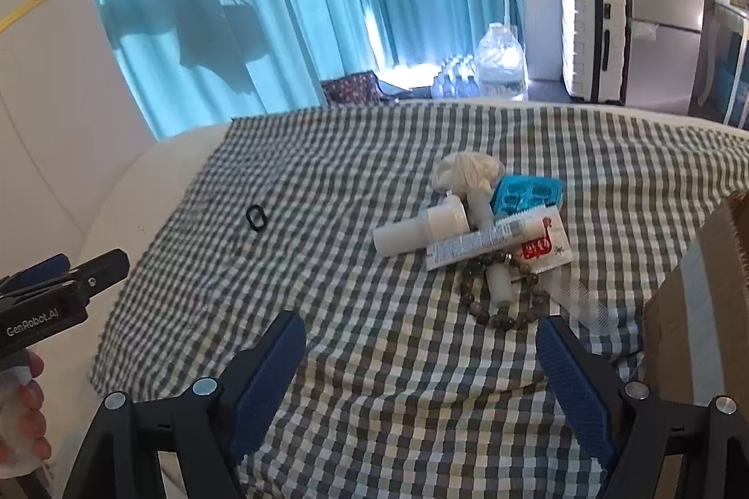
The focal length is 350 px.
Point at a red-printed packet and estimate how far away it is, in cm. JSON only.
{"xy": [544, 248], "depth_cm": 31.3}
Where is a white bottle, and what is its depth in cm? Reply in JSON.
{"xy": [420, 231], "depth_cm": 35.2}
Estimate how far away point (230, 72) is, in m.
0.981
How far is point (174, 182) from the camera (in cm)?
56.6
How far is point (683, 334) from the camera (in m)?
0.172
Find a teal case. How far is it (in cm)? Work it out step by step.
Location: (527, 195)
Edge pixels: (491, 200), (565, 184)
Size in the image = √((565 − 491)² + (200 − 184)²) = 76 px
True size ≈ 8.0 cm
Depth = focal length × true size ÷ size in the image = 350 × 8.0 ÷ 76 = 36.8 cm
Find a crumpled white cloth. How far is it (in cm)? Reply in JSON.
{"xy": [468, 172], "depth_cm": 35.8}
